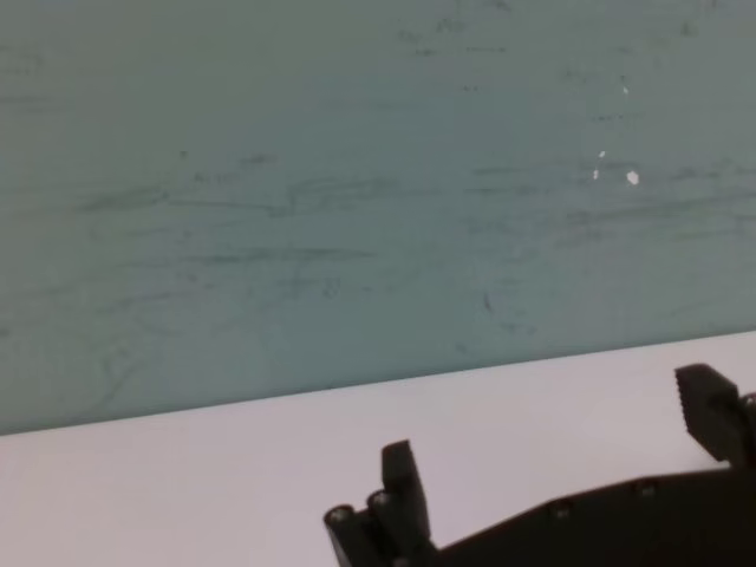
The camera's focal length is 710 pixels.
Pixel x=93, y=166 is 17cm above the table.
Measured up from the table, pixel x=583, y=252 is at 7cm.
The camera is 20cm above the table.
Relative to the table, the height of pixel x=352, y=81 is 20cm.
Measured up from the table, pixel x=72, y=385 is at 3cm.
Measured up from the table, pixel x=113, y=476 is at 0cm.
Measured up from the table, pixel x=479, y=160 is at 15cm.
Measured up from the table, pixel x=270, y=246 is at 11cm.
